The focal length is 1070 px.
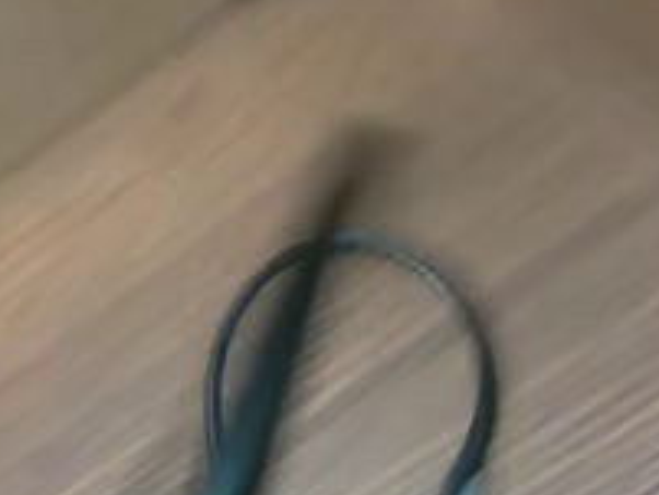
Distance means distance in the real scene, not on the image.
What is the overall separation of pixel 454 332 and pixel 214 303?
0.083 metres

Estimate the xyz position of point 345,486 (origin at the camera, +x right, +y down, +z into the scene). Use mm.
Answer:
(4, 70, 310)

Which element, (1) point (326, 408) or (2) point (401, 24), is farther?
(2) point (401, 24)

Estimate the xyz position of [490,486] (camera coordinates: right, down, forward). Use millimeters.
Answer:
(43, 66, 297)

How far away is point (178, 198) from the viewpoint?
38.9 centimetres

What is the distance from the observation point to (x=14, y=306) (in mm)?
388

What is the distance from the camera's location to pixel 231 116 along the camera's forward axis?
0.403 meters

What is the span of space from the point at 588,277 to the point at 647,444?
54 mm

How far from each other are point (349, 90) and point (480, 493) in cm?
15.9

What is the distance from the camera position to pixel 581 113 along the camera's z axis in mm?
352

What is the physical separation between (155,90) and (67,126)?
0.037 m

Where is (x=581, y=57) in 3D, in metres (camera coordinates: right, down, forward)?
(0.079, -0.060, 0.364)

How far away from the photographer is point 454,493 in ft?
0.980

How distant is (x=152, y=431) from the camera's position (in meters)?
0.340

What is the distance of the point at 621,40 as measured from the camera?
1.160 feet

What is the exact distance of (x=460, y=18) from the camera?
1.280ft

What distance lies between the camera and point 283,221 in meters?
0.369

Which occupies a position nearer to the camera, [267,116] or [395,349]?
[395,349]

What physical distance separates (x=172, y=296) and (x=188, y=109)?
8.3 centimetres

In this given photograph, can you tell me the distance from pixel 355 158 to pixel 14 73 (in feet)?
0.421
